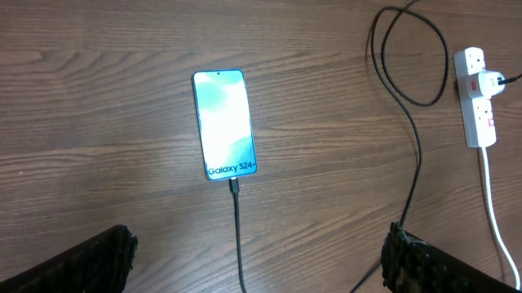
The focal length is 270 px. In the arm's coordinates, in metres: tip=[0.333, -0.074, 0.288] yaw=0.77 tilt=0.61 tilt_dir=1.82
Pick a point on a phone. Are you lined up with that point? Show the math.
Phone: at (220, 88)
Going straight down, the gripper lands at: (190, 183)
Error right in the image ≈ 0.036 m
Error up in the image ≈ 0.138 m
Image right, in the arm's axes = (cos(yaw), sin(yaw)) = (cos(0.77), sin(0.77)) = (0.718, 0.696)
Image up, in the arm's axes = (-sin(yaw), cos(yaw)) = (-0.696, 0.718)
Move = error right × image right + error up × image up = 0.036 × (0.718, 0.696) + 0.138 × (-0.696, 0.718) = (-0.070, 0.124) m
Target = tip + move = (0.333, -0.074) + (-0.070, 0.124) = (0.263, 0.050) m
Distance to move = √((-0.070)² + 0.124²) = 0.142 m
Lined up (within 0.02 m)? 0.142 ≥ 0.02, so no
